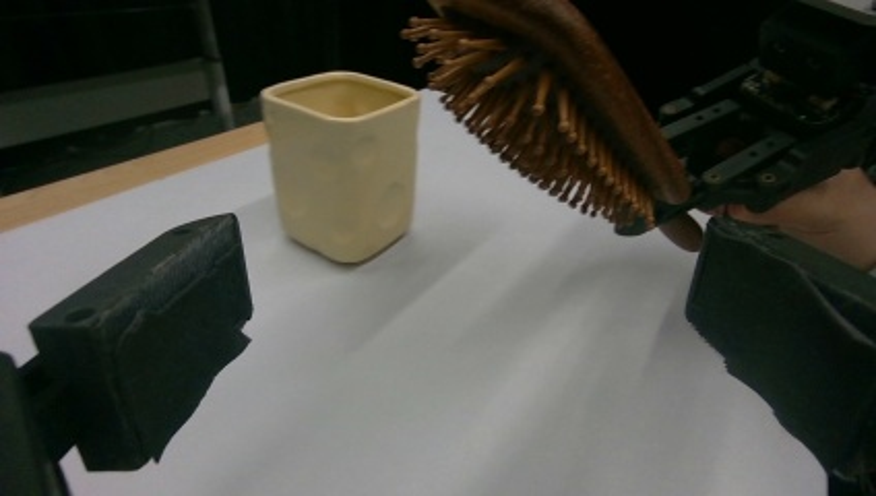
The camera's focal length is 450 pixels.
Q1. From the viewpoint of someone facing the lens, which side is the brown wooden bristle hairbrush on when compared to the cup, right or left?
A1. left

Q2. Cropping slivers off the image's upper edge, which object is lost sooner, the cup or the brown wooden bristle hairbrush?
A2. the brown wooden bristle hairbrush

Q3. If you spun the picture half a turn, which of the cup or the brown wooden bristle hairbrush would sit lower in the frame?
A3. the brown wooden bristle hairbrush

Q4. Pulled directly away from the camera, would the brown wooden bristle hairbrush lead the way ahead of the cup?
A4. no

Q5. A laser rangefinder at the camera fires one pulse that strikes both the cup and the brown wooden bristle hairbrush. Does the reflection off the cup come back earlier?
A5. no

